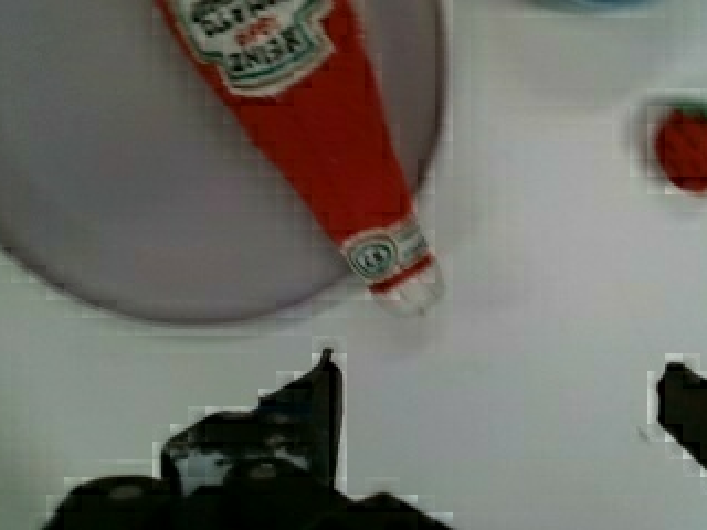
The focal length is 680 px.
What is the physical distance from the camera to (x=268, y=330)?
31.7 centimetres

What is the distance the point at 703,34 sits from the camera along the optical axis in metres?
0.319

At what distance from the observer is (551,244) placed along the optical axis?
316 millimetres

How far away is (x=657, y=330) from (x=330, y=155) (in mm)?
168

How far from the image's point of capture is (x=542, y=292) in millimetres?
312

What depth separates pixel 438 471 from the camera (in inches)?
11.92

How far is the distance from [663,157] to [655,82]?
3.6 centimetres

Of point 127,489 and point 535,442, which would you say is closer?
point 127,489

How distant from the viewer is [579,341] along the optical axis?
30.9 cm

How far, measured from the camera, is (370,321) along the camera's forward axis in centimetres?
31.5

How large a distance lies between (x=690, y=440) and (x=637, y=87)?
0.724 feet

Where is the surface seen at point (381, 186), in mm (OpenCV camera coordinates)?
(12, -33, 283)

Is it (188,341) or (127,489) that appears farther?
(188,341)

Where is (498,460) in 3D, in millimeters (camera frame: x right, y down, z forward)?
(64, 87, 303)

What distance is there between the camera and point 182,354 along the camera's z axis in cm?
31.7

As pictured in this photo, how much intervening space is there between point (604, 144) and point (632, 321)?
8.4cm

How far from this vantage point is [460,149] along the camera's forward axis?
324mm

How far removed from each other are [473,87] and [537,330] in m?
0.120

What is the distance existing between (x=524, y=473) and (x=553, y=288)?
0.084m

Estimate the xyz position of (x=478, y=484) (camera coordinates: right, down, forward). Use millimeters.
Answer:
(55, 97, 302)

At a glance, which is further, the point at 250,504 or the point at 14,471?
the point at 14,471
